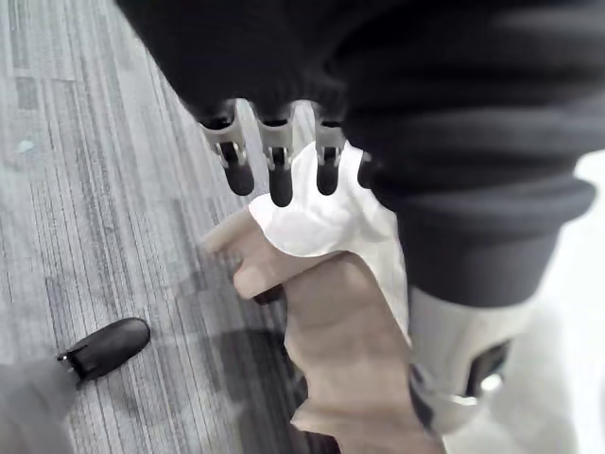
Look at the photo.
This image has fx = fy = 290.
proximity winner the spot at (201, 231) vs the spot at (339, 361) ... spot at (339, 361)
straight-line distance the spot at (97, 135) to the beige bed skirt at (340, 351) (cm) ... 63
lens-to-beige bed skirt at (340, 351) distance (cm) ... 35
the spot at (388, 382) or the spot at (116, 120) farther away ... spot at (116, 120)
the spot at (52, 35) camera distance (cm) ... 59
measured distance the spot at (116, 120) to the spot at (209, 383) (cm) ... 58
